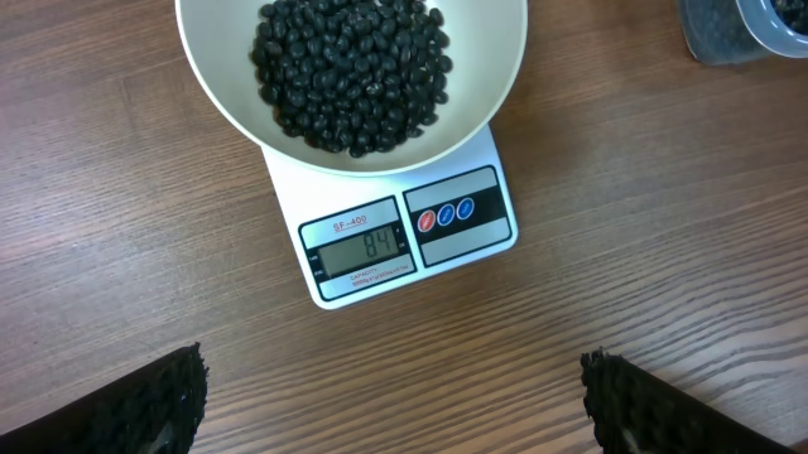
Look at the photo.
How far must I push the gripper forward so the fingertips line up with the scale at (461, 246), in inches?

7 in

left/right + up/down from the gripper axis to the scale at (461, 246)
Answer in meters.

right by 0.04 m; down by 0.07 m

